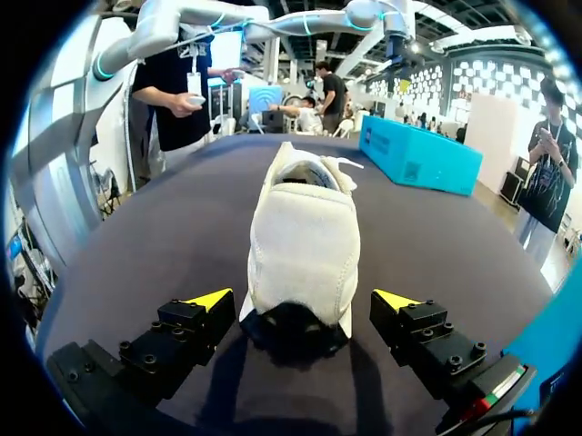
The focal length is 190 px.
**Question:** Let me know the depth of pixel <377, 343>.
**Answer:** I'd say 12.9 cm.

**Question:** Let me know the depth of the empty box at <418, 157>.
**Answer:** I'd say 37.0 cm.

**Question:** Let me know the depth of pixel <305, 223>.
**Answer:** I'd say 7.5 cm.

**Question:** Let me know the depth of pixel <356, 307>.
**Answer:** I'd say 16.1 cm.

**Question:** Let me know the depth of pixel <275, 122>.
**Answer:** I'd say 235.7 cm.

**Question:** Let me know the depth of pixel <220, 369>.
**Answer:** I'd say 10.5 cm.

